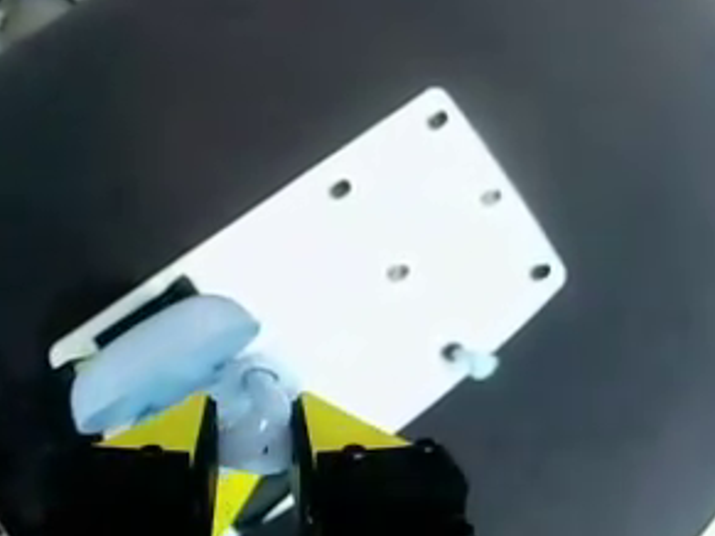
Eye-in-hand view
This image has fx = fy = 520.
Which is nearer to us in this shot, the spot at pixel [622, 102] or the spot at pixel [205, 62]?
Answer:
the spot at pixel [205, 62]
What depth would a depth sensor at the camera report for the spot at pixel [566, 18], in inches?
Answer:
14.1 inches
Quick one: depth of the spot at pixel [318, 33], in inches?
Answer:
12.3 inches
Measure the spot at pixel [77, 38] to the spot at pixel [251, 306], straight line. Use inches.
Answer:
8.2 inches
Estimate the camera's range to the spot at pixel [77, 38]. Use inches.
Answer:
10.9 inches
